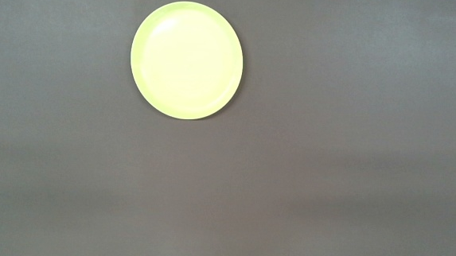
(1) What does the yellow plate measure across?
Solution: 0.185 meters
(2) Along the viewing direction, how far away is the yellow plate?
Solution: 0.515 meters
